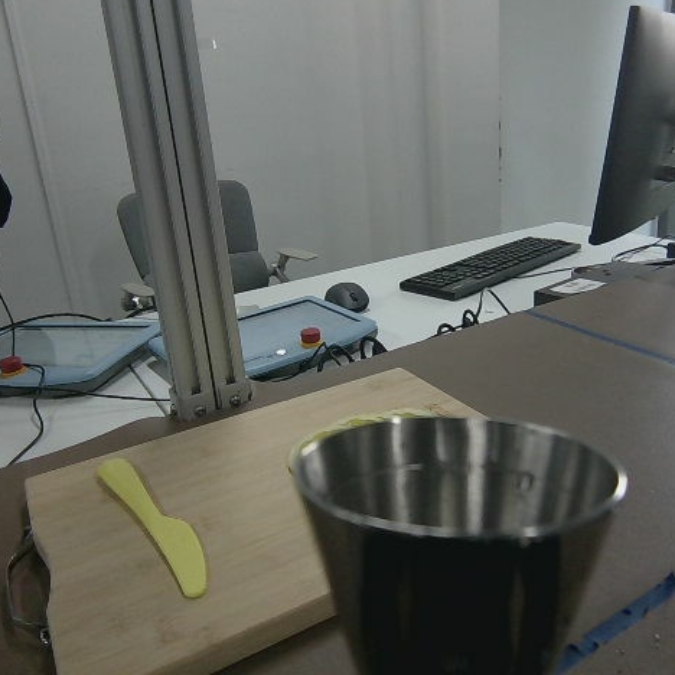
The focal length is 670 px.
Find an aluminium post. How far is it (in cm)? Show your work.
Pixel: (175, 199)
Endpoints: (141, 202), (218, 190)
Apparent size = √((218 − 141)² + (202 − 190)²) = 78 px
Physical size ≈ 6.2 cm
Distance from the camera = focal length × physical size / apparent size = 670 × 6.2 / 78 = 53.3 cm
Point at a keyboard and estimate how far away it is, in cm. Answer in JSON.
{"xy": [483, 267], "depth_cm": 134.6}
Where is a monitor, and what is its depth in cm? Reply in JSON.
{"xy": [656, 121], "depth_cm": 101.5}
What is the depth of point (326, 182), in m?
2.787
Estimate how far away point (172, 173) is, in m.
0.531
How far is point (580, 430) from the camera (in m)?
0.542
